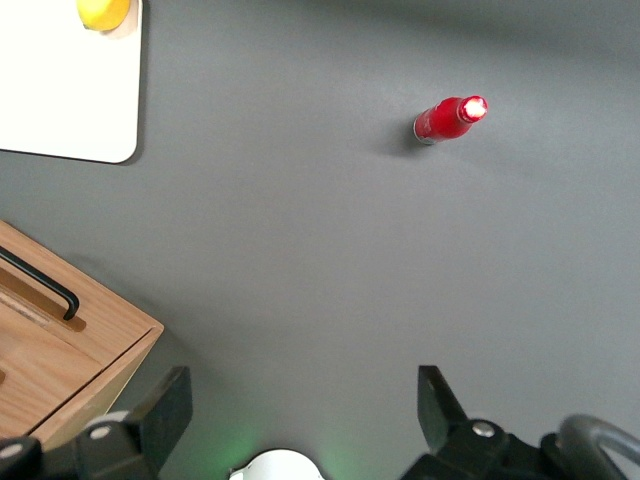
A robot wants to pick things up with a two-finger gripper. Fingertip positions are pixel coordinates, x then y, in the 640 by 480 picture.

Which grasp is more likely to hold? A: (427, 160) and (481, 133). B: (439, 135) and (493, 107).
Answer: B

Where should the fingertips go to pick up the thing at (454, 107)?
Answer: [[444, 94], [477, 135]]

